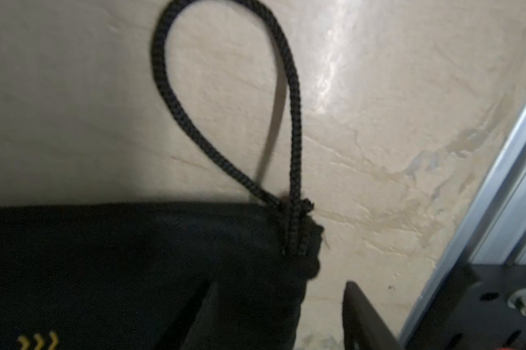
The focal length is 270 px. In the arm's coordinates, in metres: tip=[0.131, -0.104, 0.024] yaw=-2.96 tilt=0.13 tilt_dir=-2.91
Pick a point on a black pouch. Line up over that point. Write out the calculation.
Black pouch: at (94, 296)
Going straight down, the gripper lands at: (280, 280)
Gap right in the image ≈ -0.064 m
Gap up in the image ≈ 0.005 m (measured in the arm's xy plane; from this camera angle, the point appears below the landing spot)
Image right, in the arm's axes = (cos(yaw), sin(yaw)) = (cos(-2.96), sin(-2.96)) = (-0.984, -0.181)
Image up, in the arm's axes = (-sin(yaw), cos(yaw)) = (0.181, -0.984)
Move = gap right * image right + gap up * image up = -0.064 * (-0.984, -0.181) + 0.005 * (0.181, -0.984) = (0.064, 0.007) m
New position = tip + move = (0.131, -0.104) + (0.064, 0.007) = (0.195, -0.097) m
Length of the move = sqrt(0.064^2 + 0.007^2) = 0.064 m
Lined up already (within 0.02 m)? 0.064 >= 0.02, so no
